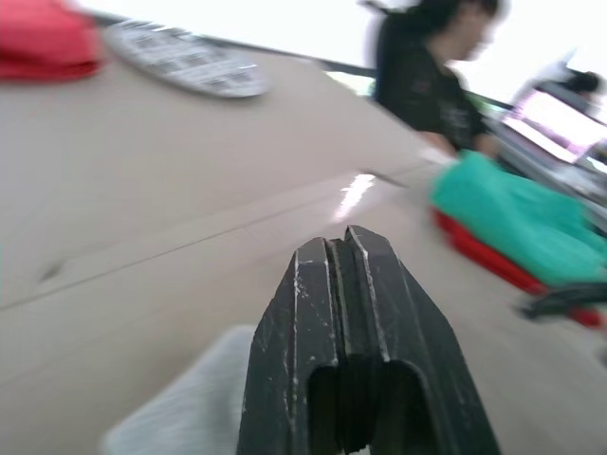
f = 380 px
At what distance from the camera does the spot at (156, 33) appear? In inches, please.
~22.1 inches.

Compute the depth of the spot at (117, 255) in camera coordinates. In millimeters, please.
~260 millimeters.

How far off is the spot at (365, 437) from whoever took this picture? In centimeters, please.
~6.3 centimeters.

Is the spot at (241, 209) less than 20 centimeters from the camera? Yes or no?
No.

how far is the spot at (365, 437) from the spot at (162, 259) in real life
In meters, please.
~0.237 meters.

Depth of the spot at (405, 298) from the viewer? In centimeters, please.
~6.5 centimeters.

